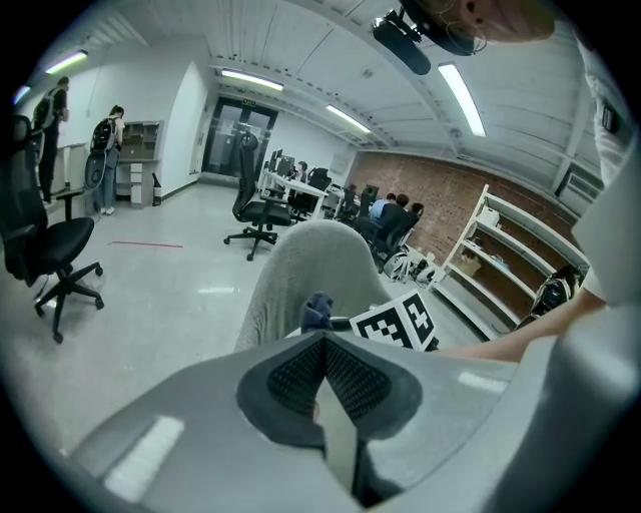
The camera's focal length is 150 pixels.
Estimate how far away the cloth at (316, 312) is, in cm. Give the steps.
Physical size ≈ 4.7 cm
Opposite edges: (303, 312), (330, 312)
Size in the image = 330 - 303 = 27 px
Distance from the camera = focal length × physical size / size in the image = 150 × 4.7 / 27 = 26.1 cm
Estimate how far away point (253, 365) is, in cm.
6.7
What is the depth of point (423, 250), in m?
2.950
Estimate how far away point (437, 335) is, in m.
1.349
